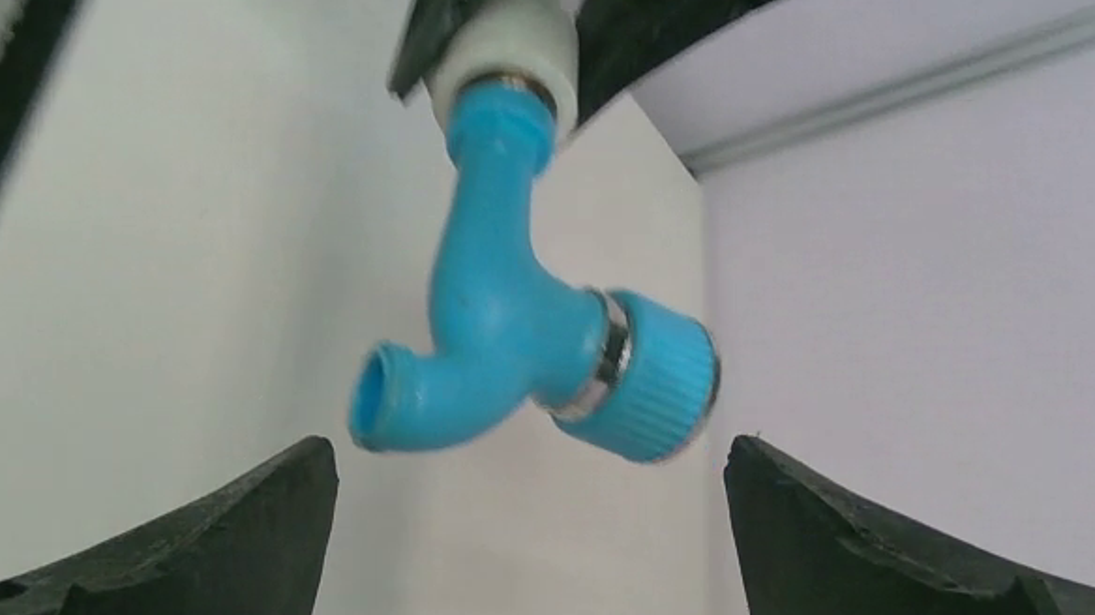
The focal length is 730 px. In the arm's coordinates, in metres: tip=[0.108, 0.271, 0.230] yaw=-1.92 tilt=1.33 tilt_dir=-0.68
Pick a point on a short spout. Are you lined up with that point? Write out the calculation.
Short spout: pixel (392, 415)
Where the gripper would land, going straight down: (45, 506)
Gap right in the image ≈ -0.027 m, after correcting for the viewing angle (in raw pixels, the point is right of the landing spot)
Gap up in the image ≈ 0.004 m
Image right, in the arm's axes = (cos(yaw), sin(yaw)) = (cos(-1.92), sin(-1.92)) = (-0.342, -0.940)
Image up, in the arm's axes = (-sin(yaw), cos(yaw)) = (0.940, -0.342)
Move = gap right · image right + gap up · image up = -0.027 · (-0.342, -0.940) + 0.004 · (0.940, -0.342) = (0.013, 0.024) m
Target = tip + move = (0.108, 0.271) + (0.013, 0.024) = (0.121, 0.295) m
Distance to move = √(0.013² + 0.024²) = 0.027 m
Lined up (within 0.02 m)? 0.027 ≥ 0.02, so no
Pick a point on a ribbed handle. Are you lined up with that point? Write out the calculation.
Ribbed handle: pixel (655, 375)
Where the gripper would land, going straight down: (45, 506)
Gap right in the image ≈ 0.028 m
Gap up in the image ≈ 0.020 m
Image right, in the arm's axes = (cos(yaw), sin(yaw)) = (cos(-1.92), sin(-1.92)) = (-0.342, -0.940)
Image up, in the arm's axes = (-sin(yaw), cos(yaw)) = (0.940, -0.342)
Move = gap right · image right + gap up · image up = 0.028 · (-0.342, -0.940) + 0.020 · (0.940, -0.342) = (0.009, -0.033) m
Target = tip + move = (0.108, 0.271) + (0.009, -0.033) = (0.117, 0.238) m
Distance to move = √(0.009² + (-0.033)²) = 0.034 m
Lined up (within 0.02 m)? 0.034 ≥ 0.02, so no
